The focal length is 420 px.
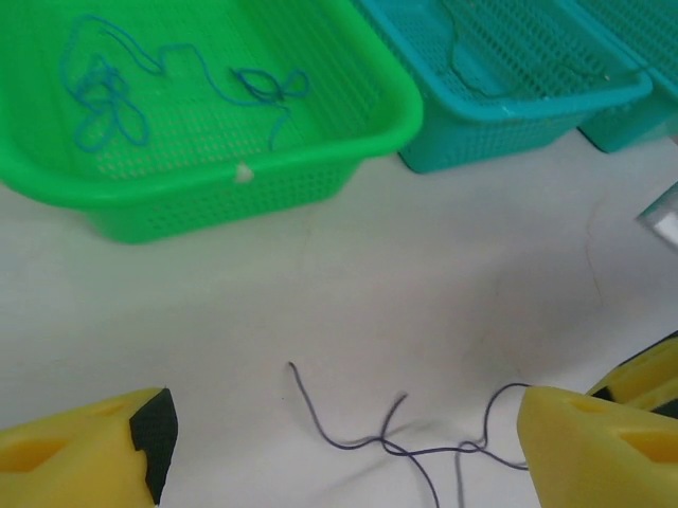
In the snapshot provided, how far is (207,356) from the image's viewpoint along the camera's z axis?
258 mm

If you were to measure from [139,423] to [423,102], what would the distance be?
294 millimetres

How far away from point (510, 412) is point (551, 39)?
400mm

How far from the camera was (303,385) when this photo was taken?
10.35 inches

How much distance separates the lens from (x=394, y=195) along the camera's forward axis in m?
0.373

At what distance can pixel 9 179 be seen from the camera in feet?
0.607

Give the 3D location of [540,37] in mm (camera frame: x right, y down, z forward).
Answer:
(225, -242, 462)

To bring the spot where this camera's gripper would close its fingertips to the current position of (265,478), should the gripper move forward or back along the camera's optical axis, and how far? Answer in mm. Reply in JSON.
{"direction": "forward", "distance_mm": 136}

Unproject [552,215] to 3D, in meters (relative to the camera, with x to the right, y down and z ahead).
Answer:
(0.212, -0.038, 0.413)

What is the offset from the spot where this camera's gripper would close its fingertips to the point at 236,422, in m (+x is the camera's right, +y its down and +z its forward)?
(-0.061, 0.064, 0.148)

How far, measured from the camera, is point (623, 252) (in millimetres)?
409

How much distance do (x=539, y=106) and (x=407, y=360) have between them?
21.5 cm

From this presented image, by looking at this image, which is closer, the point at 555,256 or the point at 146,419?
the point at 146,419

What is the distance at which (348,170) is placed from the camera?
301 millimetres

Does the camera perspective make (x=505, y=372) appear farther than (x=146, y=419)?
Yes

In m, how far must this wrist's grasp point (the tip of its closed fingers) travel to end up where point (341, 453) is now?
0.175

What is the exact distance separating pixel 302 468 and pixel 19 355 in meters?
0.172

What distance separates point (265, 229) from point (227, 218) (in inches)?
1.31

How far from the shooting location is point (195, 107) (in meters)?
0.364

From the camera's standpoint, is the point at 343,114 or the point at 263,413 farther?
the point at 343,114

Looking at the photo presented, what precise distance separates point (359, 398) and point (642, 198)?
41.8 centimetres

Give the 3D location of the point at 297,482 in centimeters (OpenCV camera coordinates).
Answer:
(-2.4, 12.9, 23.3)

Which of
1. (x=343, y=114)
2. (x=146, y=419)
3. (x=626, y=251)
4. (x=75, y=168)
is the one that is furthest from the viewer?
(x=626, y=251)

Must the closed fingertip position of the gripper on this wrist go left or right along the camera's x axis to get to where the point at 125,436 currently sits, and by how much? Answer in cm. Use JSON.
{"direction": "left", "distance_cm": 4.1}

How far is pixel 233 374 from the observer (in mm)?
256

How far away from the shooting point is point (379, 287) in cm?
31.7

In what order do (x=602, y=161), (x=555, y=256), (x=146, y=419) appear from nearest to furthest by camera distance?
(x=146, y=419) → (x=555, y=256) → (x=602, y=161)
